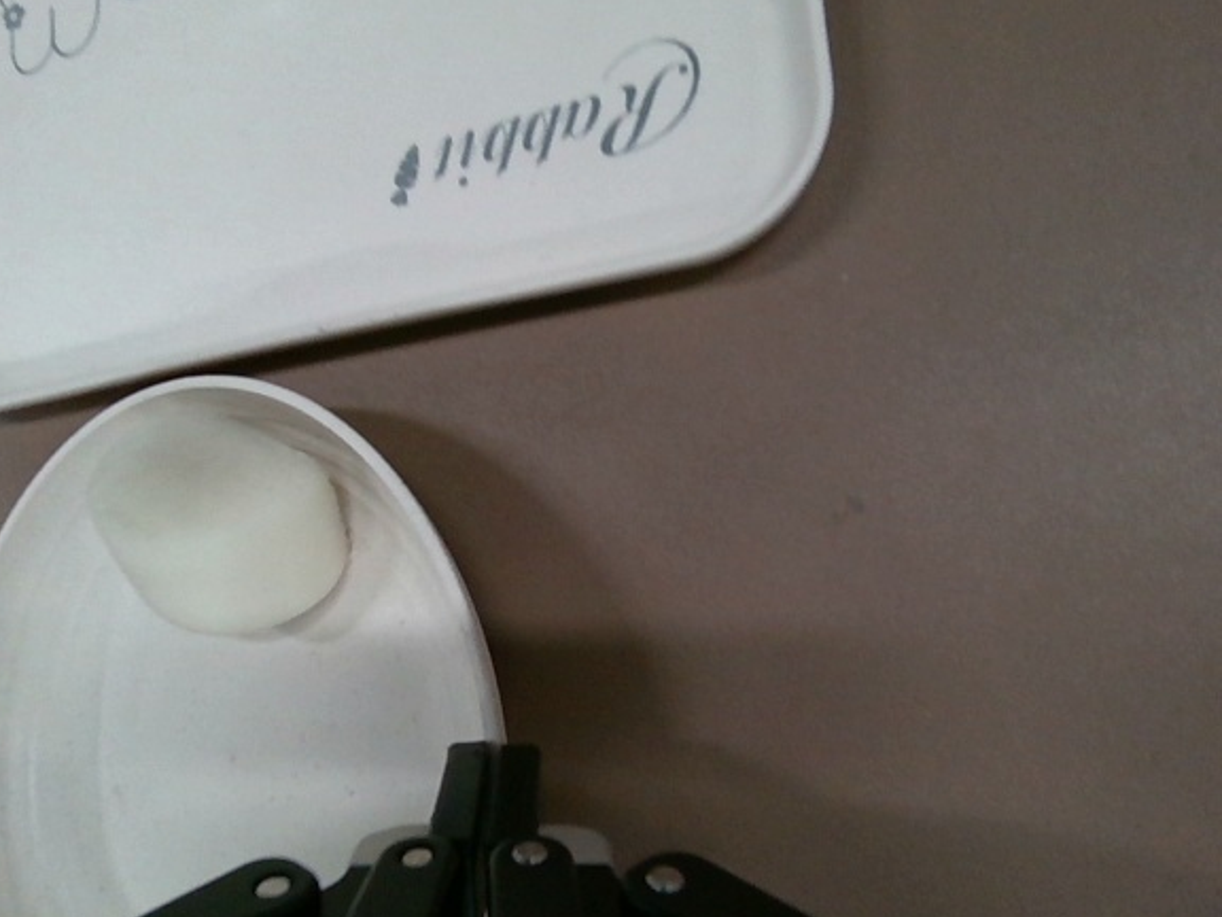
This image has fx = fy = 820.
Query: Reading the photo left to right like a line of English text, do you come to the bun after or before the photo's centre?
Result: Before
Query: Suppose the image is cut in two down the middle and only the right piece is saved. Is the bun in the saved piece?
Result: No
